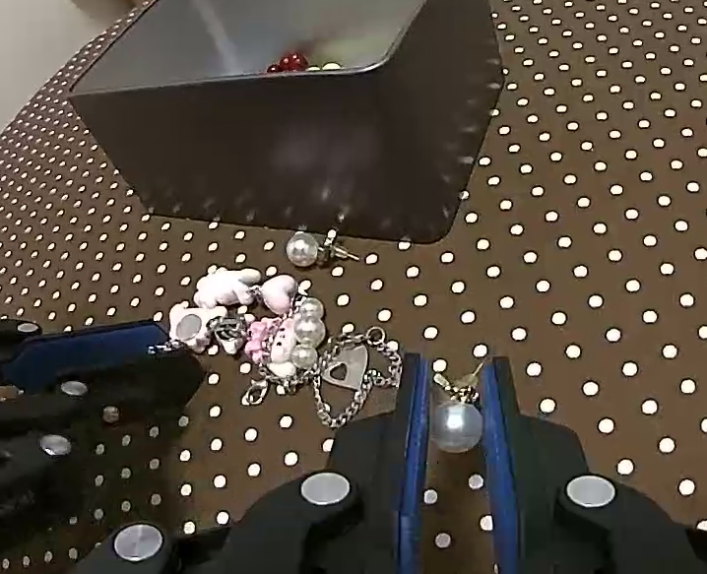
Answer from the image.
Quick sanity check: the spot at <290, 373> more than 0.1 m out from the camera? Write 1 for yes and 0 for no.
1
